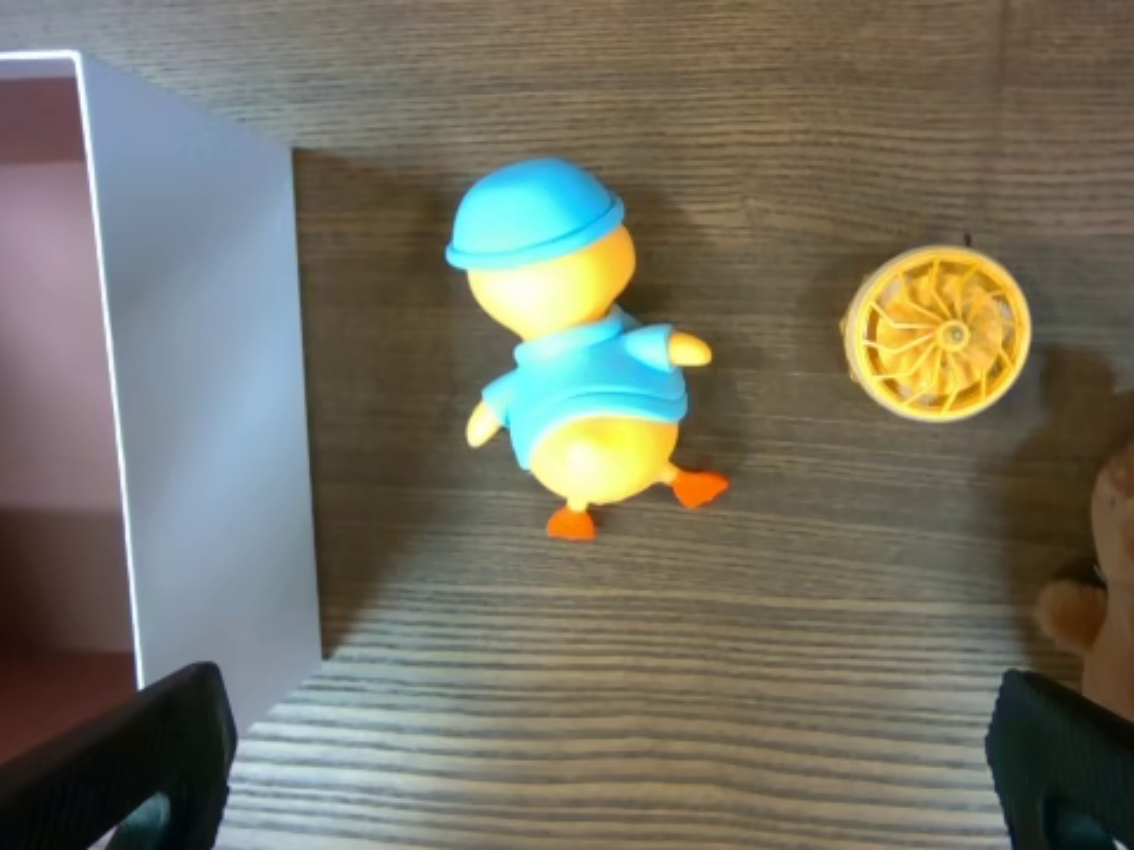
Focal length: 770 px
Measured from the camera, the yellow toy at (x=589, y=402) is 21.5 centimetres away.
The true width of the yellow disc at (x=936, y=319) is 5.2 centimetres.
